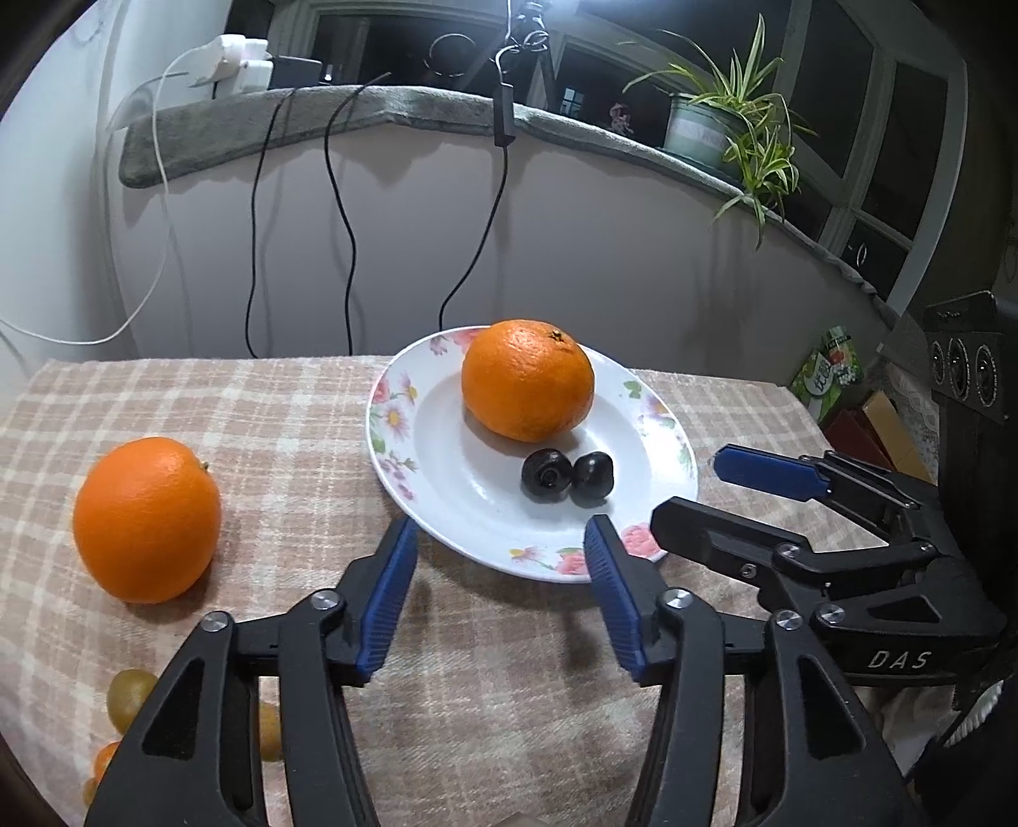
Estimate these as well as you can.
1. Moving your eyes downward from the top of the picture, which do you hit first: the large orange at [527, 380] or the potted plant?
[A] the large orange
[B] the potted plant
[B] the potted plant
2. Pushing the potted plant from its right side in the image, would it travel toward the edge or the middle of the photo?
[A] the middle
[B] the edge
[A] the middle
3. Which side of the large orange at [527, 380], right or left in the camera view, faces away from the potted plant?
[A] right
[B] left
[B] left
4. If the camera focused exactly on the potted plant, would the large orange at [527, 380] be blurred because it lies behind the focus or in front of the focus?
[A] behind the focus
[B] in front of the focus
[B] in front of the focus
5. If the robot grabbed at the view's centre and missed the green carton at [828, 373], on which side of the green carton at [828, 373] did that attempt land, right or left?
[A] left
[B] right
[A] left
